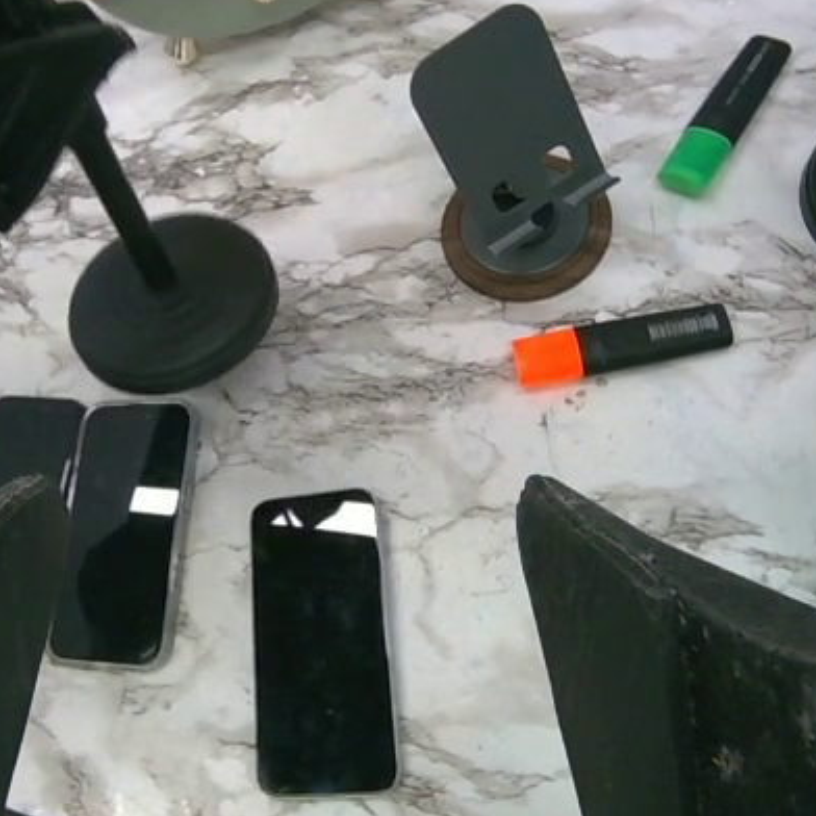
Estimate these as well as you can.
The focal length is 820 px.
The real width of the phone at (319, 604) is roughly 6.8 cm.
The green marker at (702, 148) is at a depth of 43.1 cm.
Tip to tip, the phone at (319, 604) measures about 14.3 cm.
The photo places the phone at (319, 604) at a depth of 41.2 cm.
